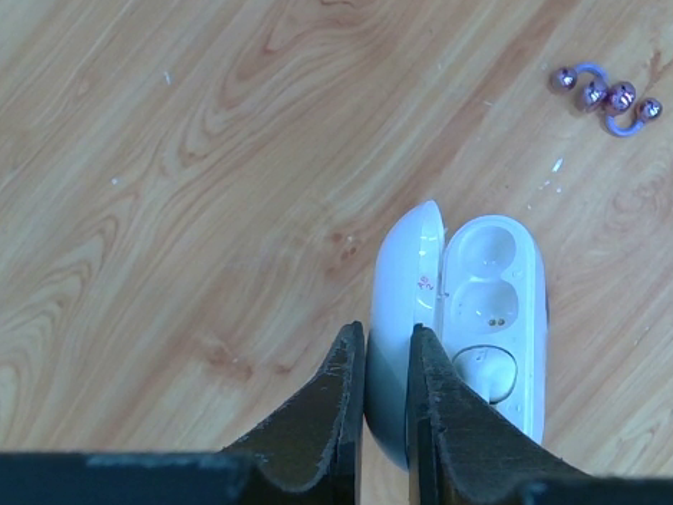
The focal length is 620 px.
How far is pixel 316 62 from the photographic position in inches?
13.56

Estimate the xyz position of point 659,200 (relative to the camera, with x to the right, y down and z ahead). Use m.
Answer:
(0.174, -0.028, 0.320)

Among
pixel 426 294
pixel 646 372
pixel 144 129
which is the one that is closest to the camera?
pixel 426 294

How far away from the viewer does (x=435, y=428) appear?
8.6 centimetres

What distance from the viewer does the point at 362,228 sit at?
34.0cm

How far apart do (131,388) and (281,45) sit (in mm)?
207

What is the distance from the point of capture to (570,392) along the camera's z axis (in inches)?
12.77

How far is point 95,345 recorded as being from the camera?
1.175 feet

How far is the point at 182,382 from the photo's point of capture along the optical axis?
35.2 cm

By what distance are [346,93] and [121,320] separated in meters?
0.177

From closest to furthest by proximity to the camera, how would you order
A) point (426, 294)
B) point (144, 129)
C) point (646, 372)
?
1. point (426, 294)
2. point (646, 372)
3. point (144, 129)

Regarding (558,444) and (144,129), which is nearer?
(558,444)

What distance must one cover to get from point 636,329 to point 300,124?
21.4cm

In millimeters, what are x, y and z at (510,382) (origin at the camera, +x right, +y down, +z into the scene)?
(40, 30, 140)

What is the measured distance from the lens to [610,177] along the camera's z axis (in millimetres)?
323

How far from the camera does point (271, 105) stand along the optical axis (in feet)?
1.139

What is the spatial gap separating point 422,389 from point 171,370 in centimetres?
27.4

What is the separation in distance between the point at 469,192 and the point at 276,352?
137 millimetres

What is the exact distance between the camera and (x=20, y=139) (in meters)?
0.365

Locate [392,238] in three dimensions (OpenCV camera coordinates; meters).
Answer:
(0.014, -0.003, 0.150)

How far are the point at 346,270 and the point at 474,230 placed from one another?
188 millimetres

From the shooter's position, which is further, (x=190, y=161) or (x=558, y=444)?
(x=190, y=161)
